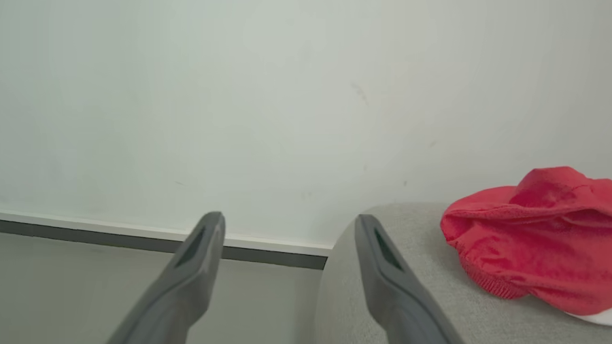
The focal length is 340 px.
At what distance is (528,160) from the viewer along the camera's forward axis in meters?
0.679

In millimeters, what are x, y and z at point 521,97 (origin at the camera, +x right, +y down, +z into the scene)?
(397, -137, 630)

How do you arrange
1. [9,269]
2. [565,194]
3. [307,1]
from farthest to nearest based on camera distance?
[9,269] > [307,1] > [565,194]

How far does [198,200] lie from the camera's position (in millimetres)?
742

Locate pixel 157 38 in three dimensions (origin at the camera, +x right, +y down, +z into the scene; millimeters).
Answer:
(-269, -241, 604)

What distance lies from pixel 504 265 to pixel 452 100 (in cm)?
42.7

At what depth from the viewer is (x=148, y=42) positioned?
60.7 cm

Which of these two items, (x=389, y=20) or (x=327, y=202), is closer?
(x=389, y=20)

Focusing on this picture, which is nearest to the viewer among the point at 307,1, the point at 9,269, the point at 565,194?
the point at 565,194

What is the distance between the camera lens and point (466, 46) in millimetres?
597

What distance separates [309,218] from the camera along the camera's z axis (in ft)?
2.472

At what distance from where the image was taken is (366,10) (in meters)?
0.580

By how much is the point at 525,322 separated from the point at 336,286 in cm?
20.3

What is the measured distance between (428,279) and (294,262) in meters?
0.521

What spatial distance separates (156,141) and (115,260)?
0.324 metres

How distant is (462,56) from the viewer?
0.604 metres

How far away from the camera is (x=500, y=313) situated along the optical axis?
267 millimetres

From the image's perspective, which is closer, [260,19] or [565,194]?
[565,194]

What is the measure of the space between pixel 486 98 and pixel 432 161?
0.489 ft

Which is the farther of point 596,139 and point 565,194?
point 596,139

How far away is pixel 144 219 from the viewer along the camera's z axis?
2.514 ft

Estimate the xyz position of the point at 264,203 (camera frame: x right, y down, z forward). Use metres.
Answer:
(-0.094, 0.071, 0.739)

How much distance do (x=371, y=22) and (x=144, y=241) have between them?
27.19 inches
